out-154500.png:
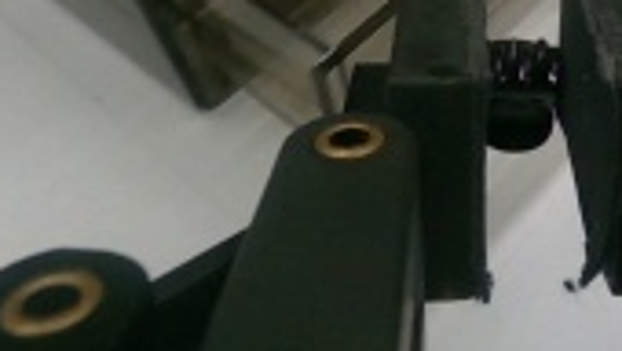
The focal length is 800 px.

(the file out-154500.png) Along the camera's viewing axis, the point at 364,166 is 75 mm out.
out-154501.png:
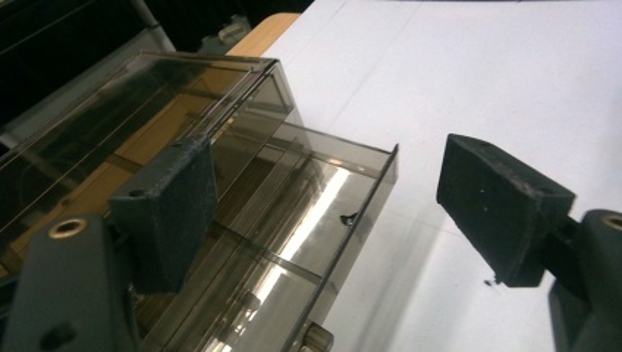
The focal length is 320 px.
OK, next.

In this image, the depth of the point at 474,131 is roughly 352 mm.
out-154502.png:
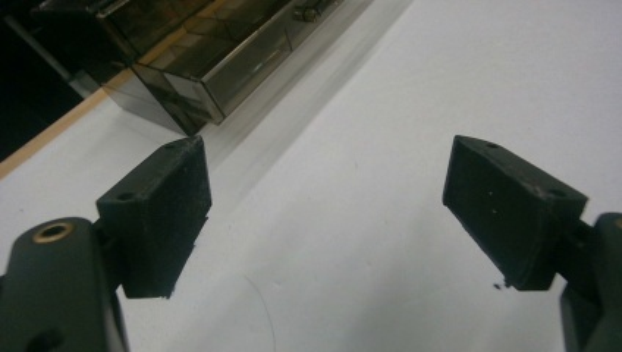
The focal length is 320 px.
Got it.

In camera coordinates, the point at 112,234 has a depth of 71 mm.
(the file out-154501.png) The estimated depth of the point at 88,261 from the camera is 59 mm.
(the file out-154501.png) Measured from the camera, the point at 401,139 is 376 mm away.
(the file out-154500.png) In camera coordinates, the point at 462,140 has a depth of 85 mm.
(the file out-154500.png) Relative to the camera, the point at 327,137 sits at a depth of 81 mm.
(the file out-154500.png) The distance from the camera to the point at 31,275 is 70 mm.
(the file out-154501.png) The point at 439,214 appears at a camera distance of 313 mm.
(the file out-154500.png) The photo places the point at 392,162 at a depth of 76 mm.
